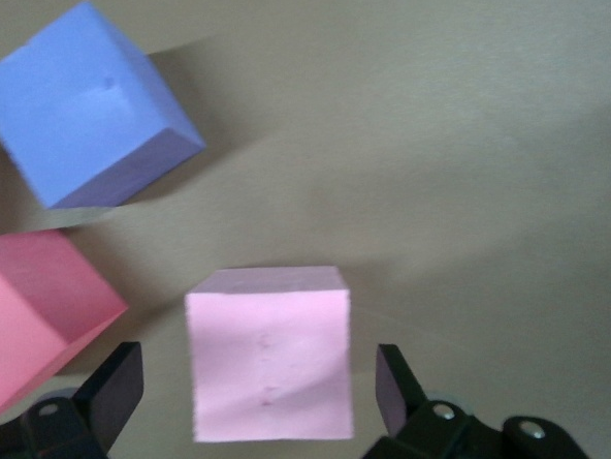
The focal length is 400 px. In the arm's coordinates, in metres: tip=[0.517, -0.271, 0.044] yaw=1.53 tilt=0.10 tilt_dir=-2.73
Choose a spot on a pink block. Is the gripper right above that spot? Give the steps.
Pink block: at (267, 354)
Going straight down, the gripper lands at: (258, 366)
Gap right in the picture ~ 0.005 m
Gap up in the picture ~ 0.008 m
Picture right, in the arm's axes = (cos(yaw), sin(yaw)) = (cos(1.53), sin(1.53)) = (0.041, 0.999)
Picture up, in the arm's axes = (-sin(yaw), cos(yaw)) = (-0.999, 0.041)
Move = gap right * picture right + gap up * picture up = 0.005 * (0.041, 0.999) + 0.008 * (-0.999, 0.041) = (-0.008, 0.005) m
New position = tip + move = (0.517, -0.271) + (-0.008, 0.005) = (0.509, -0.266) m
Length of the move = sqrt((-0.008)**2 + 0.005**2) = 0.009 m
Lined up (within 0.02 m)? 0.009 < 0.02, so yes
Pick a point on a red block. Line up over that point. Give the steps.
Red block: at (11, 313)
Going straight down, the gripper lands at: (258, 366)
Gap right in the picture ~ -0.098 m
Gap up in the picture ~ 0.024 m
Picture right, in the arm's axes = (cos(yaw), sin(yaw)) = (cos(1.53), sin(1.53)) = (0.041, 0.999)
Picture up, in the arm's axes = (-sin(yaw), cos(yaw)) = (-0.999, 0.041)
Move = gap right * picture right + gap up * picture up = -0.098 * (0.041, 0.999) + 0.024 * (-0.999, 0.041) = (-0.028, -0.097) m
New position = tip + move = (0.517, -0.271) + (-0.028, -0.097) = (0.489, -0.368) m
Length of the move = sqrt((-0.028)**2 + (-0.097)**2) = 0.101 m
Lined up before moving (within 0.02 m)? 0.101 >= 0.02, so no
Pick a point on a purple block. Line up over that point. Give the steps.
Purple block: at (79, 108)
Going straight down, the gripper lands at: (258, 366)
Gap right in the picture ~ -0.067 m
Gap up in the picture ~ 0.105 m
Picture right, in the arm's axes = (cos(yaw), sin(yaw)) = (cos(1.53), sin(1.53)) = (0.041, 0.999)
Picture up, in the arm's axes = (-sin(yaw), cos(yaw)) = (-0.999, 0.041)
Move = gap right * picture right + gap up * picture up = -0.067 * (0.041, 0.999) + 0.105 * (-0.999, 0.041) = (-0.108, -0.063) m
New position = tip + move = (0.517, -0.271) + (-0.108, -0.063) = (0.409, -0.334) m
Length of the move = sqrt((-0.108)**2 + (-0.063)**2) = 0.125 m
Lined up before moving (within 0.02 m)? 0.125 >= 0.02, so no
